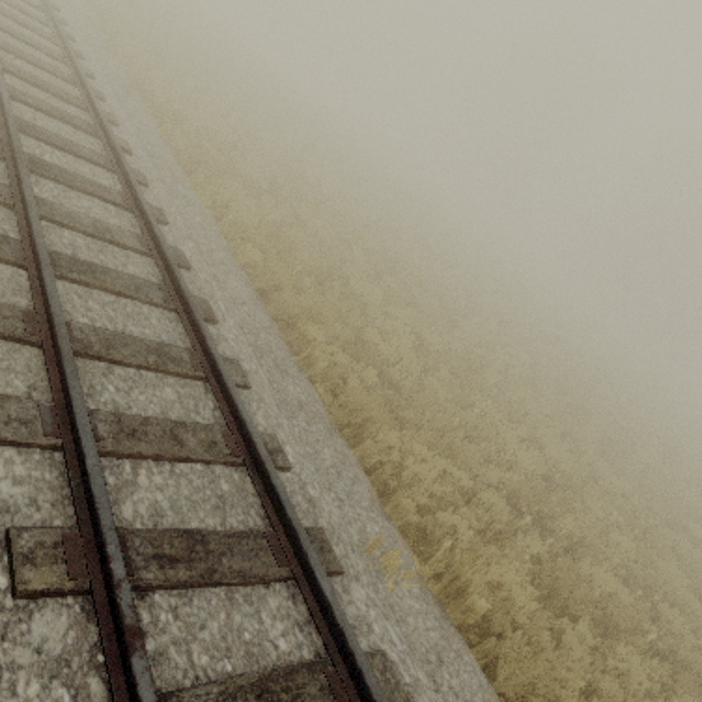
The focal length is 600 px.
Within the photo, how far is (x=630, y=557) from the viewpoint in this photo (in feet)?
33.9

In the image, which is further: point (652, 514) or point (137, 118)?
point (652, 514)

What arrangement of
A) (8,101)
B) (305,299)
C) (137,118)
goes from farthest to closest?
(137,118) → (305,299) → (8,101)

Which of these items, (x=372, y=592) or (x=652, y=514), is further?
(x=652, y=514)

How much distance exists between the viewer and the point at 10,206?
592cm

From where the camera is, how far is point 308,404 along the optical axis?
23.2 feet

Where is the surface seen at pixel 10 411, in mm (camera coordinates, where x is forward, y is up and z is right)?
(3889, -405, -2276)

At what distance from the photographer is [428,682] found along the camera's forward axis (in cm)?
471

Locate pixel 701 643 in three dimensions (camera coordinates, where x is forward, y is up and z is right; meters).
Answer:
(9.12, -4.39, 5.23)

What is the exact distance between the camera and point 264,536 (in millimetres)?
4498

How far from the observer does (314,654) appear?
4.01 metres

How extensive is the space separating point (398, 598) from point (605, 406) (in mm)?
16427

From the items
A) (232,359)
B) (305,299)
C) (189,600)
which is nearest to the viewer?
(189,600)

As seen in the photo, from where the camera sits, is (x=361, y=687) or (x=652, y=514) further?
(x=652, y=514)

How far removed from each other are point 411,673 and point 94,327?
3.85 m

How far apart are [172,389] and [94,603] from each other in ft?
7.70

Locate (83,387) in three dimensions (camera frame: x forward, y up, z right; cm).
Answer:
(460, -29, -211)

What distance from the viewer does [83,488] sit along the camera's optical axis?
374 centimetres
